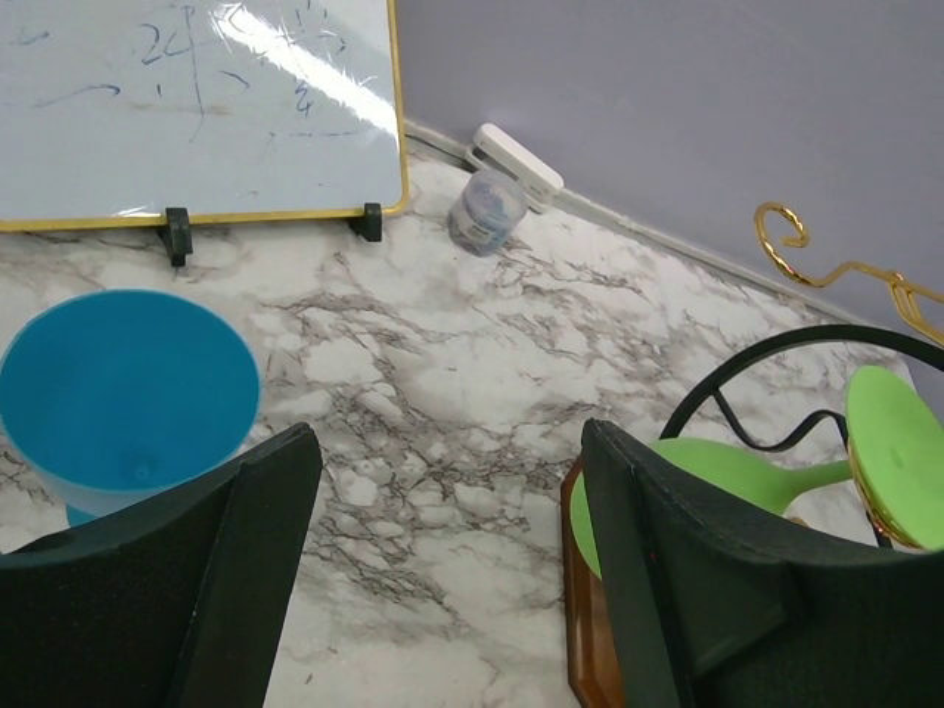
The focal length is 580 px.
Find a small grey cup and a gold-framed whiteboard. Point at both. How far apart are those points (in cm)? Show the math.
Small grey cup: pixel (483, 214), depth ≈ 50.7 cm
Gold-framed whiteboard: pixel (193, 103), depth ≈ 38.9 cm
Offset across the image ≈ 20.3 cm
Depth offset = 50.7 - 38.9 = 11.8 cm
Total distance = √(offset across the image² + depth offset²) = √(20.3² + 11.8²) = 23.5 cm
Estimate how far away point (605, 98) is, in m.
0.562
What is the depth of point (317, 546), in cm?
37.3
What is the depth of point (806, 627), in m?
0.052
